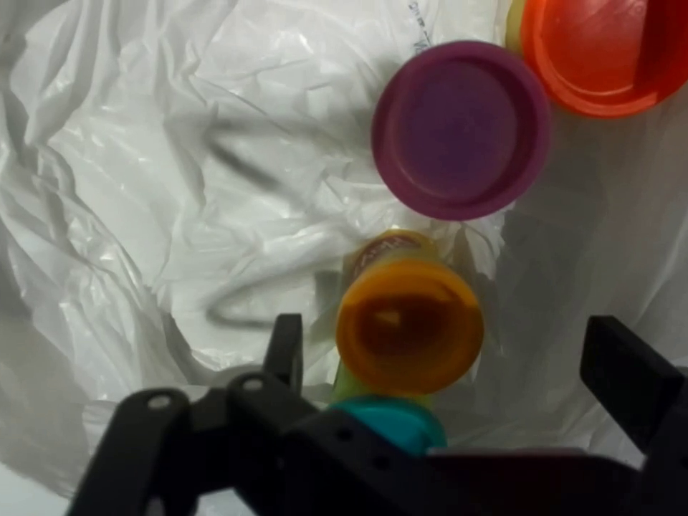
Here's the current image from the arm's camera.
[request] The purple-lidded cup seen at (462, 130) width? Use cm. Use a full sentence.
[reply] To fit around the purple-lidded cup seen at (462, 130), the fingers should spread 5.0 cm.
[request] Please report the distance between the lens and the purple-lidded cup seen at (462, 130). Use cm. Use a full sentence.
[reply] The range from the camera to the purple-lidded cup seen at (462, 130) is 15.4 cm.
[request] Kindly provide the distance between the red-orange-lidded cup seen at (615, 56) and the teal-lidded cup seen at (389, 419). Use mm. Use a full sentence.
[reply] The 3D distance between the red-orange-lidded cup seen at (615, 56) and the teal-lidded cup seen at (389, 419) comes to 133 mm.
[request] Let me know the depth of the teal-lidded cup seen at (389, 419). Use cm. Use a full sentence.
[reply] Along the camera's viewing axis, the teal-lidded cup seen at (389, 419) is 18.4 cm out.
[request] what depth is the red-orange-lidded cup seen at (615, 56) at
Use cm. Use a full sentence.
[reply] The camera is separated from the red-orange-lidded cup seen at (615, 56) by 14.7 cm.
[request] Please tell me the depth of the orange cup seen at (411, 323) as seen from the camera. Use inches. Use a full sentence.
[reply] Seen from the camera, the orange cup seen at (411, 323) lies at a depth of 7.2 in.
